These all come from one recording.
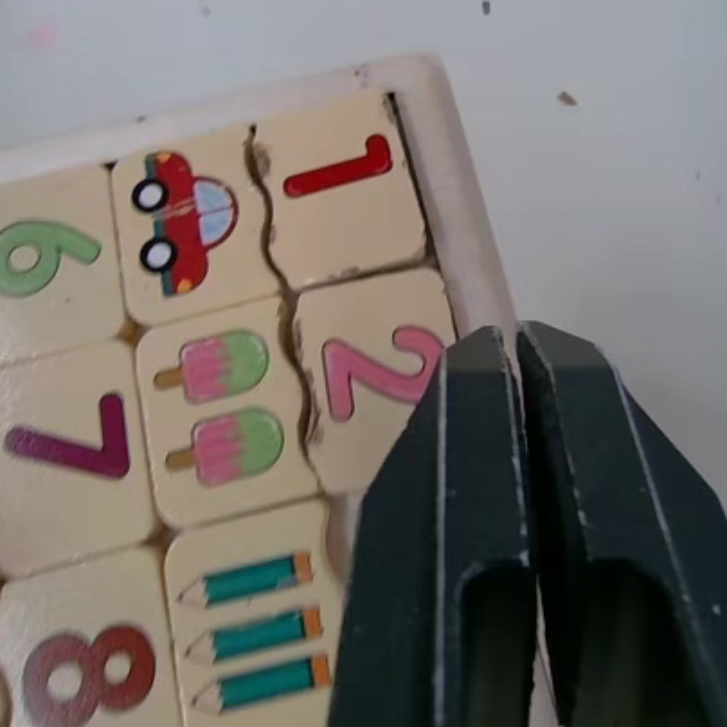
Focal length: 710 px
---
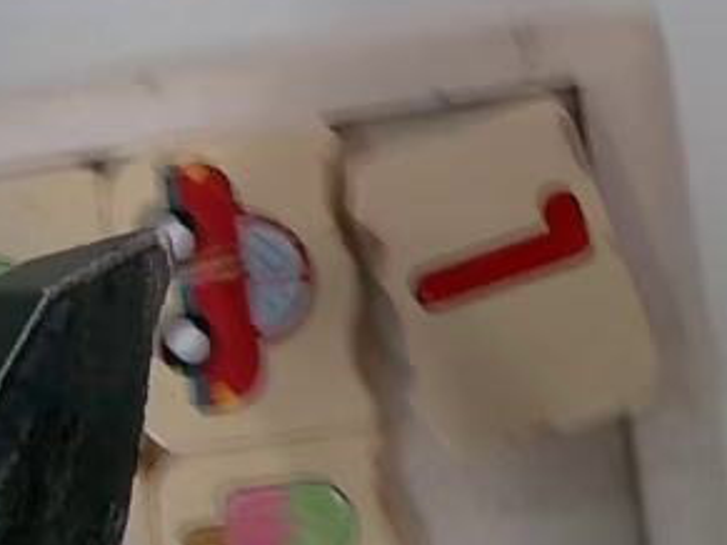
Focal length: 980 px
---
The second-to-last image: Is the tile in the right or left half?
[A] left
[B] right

[A]

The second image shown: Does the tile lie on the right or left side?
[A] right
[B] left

[A]

